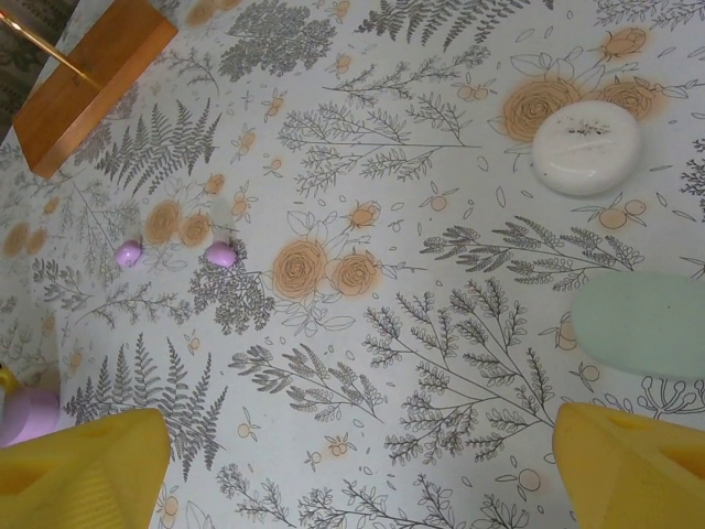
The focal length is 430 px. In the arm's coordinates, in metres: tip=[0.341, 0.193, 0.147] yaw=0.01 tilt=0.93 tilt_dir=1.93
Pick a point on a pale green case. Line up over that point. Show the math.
Pale green case: pixel (646, 326)
Going straight down, the gripper lands at: (475, 438)
Offset right in the picture ≈ 0.079 m
Offset up in the picture ≈ 0.041 m
Picture right, in the arm's axes = (cos(yaw), sin(yaw)) = (cos(0.01), sin(0.01)) = (1.000, 0.010)
Picture up, in the arm's axes = (-sin(yaw), cos(yaw)) = (-0.010, 1.000)
Move = offset right · picture right + offset up · picture up = 0.079 · (1.000, 0.010) + 0.041 · (-0.010, 1.000) = (0.079, 0.042) m
Target = tip + move = (0.341, 0.193) + (0.079, 0.042) = (0.420, 0.235) m
Distance to move = √(0.079² + 0.042²) = 0.089 m
Lined up to begin with (within 0.02 m)? 0.089 ≥ 0.02, so no
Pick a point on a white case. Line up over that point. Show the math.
White case: pixel (586, 147)
Going straight down, the gripper lands at: (475, 438)
Offset right in the picture ≈ 0.073 m
Offset up in the picture ≈ 0.127 m
Picture right, in the arm's axes = (cos(yaw), sin(yaw)) = (cos(0.01), sin(0.01)) = (1.000, 0.010)
Picture up, in the arm's axes = (-sin(yaw), cos(yaw)) = (-0.010, 1.000)
Move = offset right · picture right + offset up · picture up = 0.073 · (1.000, 0.010) + 0.127 · (-0.010, 1.000) = (0.072, 0.128) m
Target = tip + move = (0.341, 0.193) + (0.072, 0.128) = (0.413, 0.321) m
Distance to move = √(0.072² + 0.128²) = 0.147 m
Lined up to begin with (within 0.02 m)? 0.147 ≥ 0.02, so no
